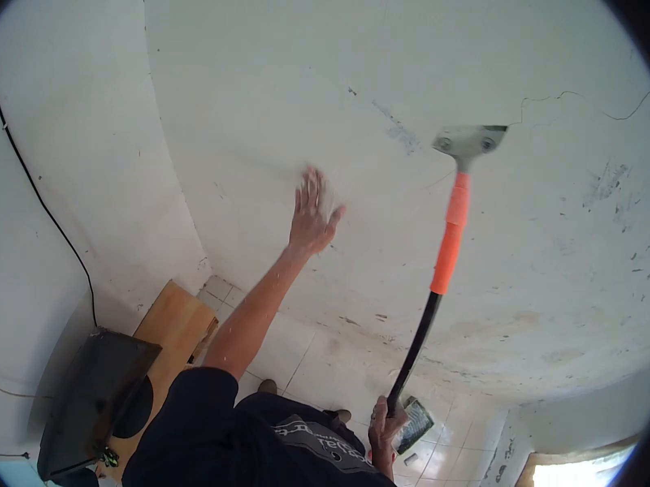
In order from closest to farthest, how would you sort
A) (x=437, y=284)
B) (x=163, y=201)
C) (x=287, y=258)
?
(x=437, y=284) → (x=287, y=258) → (x=163, y=201)

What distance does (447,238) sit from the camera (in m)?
0.311

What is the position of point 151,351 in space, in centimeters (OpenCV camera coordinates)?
(-73.3, 46.8, 80.6)

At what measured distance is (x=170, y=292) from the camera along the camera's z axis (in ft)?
3.382

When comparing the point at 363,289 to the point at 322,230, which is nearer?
the point at 322,230

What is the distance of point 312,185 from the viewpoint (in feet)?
1.707

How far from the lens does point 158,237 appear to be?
2.706ft

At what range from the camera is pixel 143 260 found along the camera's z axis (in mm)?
793

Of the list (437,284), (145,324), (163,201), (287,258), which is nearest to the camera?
(437,284)

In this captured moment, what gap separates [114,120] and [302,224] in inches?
22.07

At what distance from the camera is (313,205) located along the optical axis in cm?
52.4

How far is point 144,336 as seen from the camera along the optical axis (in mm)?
887

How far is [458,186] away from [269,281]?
1.115 ft

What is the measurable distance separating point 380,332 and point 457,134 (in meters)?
0.983

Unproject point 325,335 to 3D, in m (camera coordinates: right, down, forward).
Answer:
(0.008, 0.560, 1.454)

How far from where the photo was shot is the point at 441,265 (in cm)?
32.4

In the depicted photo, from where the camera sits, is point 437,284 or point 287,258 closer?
point 437,284

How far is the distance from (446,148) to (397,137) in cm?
10.2

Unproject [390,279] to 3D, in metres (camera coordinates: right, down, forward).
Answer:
(0.195, 0.106, 0.721)

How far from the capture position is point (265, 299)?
42.4 centimetres

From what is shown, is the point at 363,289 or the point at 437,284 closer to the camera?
the point at 437,284

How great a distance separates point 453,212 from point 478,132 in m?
0.117

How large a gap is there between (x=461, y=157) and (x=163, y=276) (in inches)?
47.71
